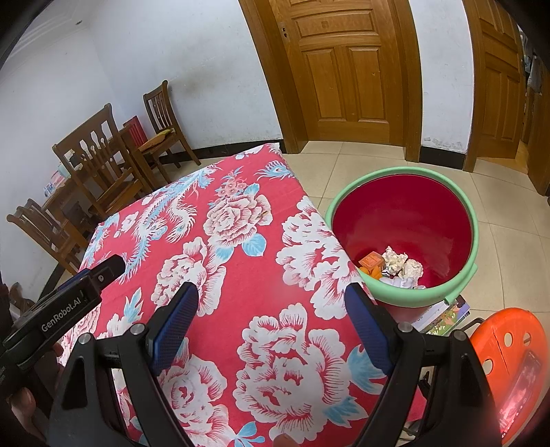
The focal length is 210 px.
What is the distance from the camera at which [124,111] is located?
1802mm

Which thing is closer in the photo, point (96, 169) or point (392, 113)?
point (96, 169)

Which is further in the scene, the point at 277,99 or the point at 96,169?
the point at 277,99

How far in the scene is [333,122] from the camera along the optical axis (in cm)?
141.4

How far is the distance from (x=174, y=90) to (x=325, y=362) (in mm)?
2069

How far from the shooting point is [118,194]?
1.04 metres

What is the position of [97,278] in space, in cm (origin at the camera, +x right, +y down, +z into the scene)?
(-13.3, 3.8, 11.6)

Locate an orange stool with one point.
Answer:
(508, 358)

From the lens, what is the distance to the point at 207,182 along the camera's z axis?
1.417 feet

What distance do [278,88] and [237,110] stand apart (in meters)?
0.41

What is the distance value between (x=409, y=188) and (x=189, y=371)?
435mm

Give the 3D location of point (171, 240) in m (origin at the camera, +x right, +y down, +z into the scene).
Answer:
(-0.174, 0.021, 0.329)

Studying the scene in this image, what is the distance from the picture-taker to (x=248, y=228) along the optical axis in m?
0.29

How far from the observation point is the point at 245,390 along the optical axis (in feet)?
0.49

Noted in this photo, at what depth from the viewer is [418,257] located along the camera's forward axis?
0.41 meters

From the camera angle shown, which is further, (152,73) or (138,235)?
(152,73)

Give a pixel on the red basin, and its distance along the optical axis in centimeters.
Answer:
(406, 213), 36.7 centimeters

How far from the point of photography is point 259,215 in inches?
12.11

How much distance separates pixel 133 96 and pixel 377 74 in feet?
7.61
